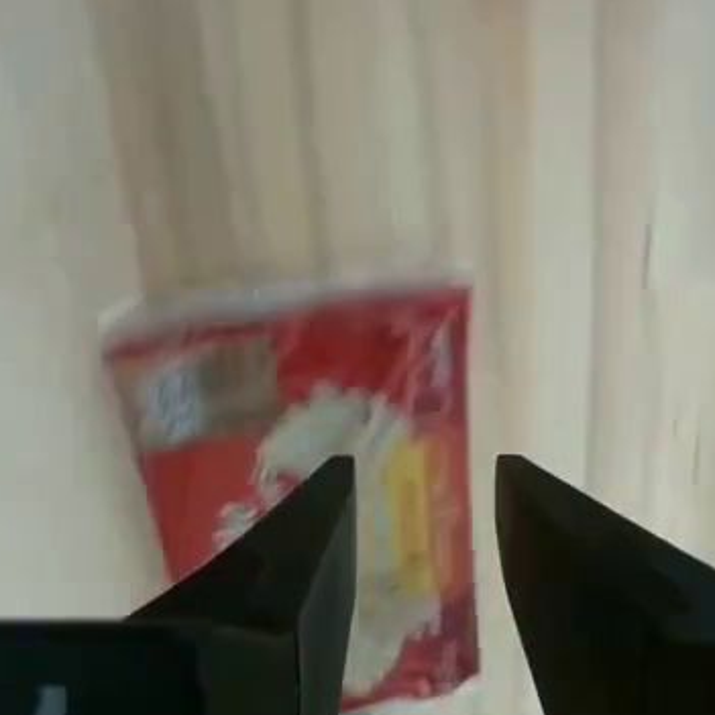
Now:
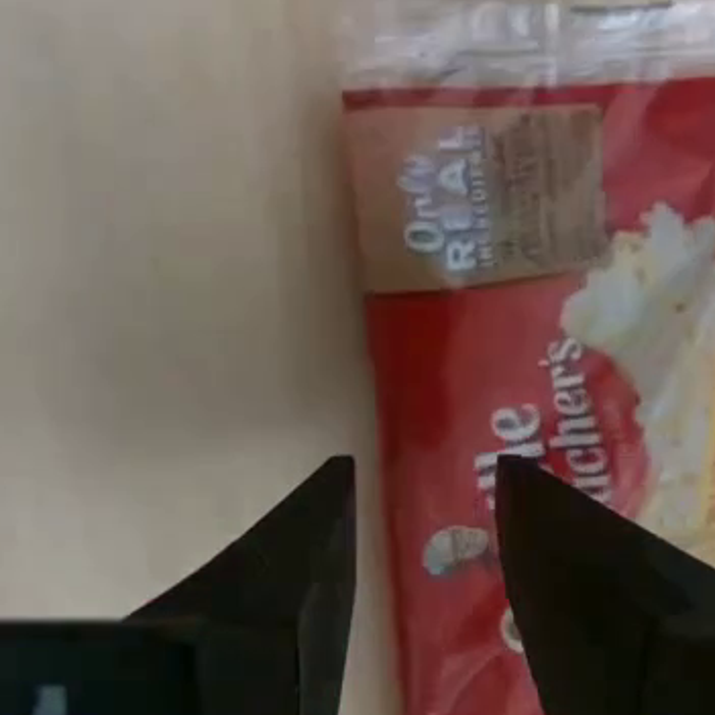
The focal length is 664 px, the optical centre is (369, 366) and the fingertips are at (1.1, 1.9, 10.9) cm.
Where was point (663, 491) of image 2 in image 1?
[364, 545]
